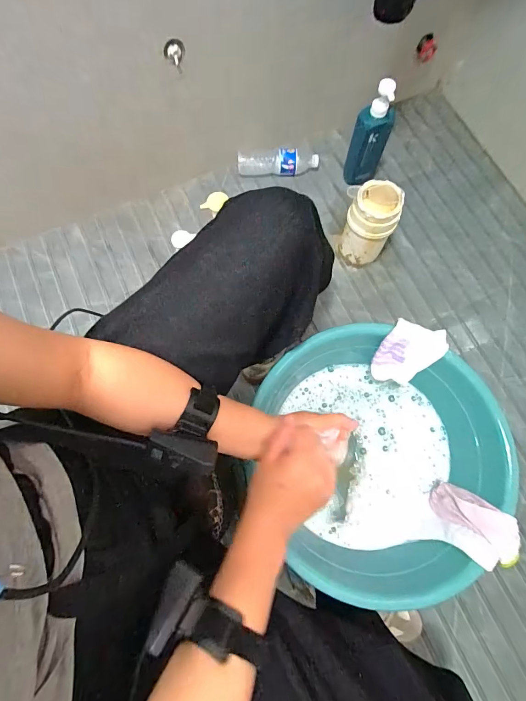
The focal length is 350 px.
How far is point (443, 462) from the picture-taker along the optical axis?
2.039ft

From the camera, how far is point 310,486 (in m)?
0.35

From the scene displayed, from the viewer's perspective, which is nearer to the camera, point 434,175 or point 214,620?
point 214,620

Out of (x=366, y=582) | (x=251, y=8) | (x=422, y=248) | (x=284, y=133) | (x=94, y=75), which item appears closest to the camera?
(x=366, y=582)

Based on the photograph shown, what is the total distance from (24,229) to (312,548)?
978 millimetres

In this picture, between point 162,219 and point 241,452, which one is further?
point 162,219

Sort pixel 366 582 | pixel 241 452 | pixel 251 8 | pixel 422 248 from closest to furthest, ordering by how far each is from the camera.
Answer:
pixel 241 452, pixel 366 582, pixel 251 8, pixel 422 248

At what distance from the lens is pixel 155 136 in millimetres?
723

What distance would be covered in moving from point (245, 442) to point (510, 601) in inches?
30.19

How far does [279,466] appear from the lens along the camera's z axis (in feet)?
1.19

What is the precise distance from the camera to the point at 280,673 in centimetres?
34.6

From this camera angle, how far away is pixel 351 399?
660 millimetres

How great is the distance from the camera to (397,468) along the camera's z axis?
62.7 centimetres

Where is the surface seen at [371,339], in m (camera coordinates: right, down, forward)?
(0.182, -0.019, 0.587)

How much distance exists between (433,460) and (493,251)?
0.61 m

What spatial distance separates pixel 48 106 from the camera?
649 mm

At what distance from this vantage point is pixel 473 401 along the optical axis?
1.919ft

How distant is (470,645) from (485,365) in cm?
59.8

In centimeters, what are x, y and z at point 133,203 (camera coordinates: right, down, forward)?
(-33.9, -38.7, 91.4)

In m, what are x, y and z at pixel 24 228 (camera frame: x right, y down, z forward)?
(-0.602, -0.308, 0.881)

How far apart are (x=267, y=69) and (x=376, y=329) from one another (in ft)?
2.46

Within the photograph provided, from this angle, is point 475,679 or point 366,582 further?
point 475,679

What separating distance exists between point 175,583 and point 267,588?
0.282ft
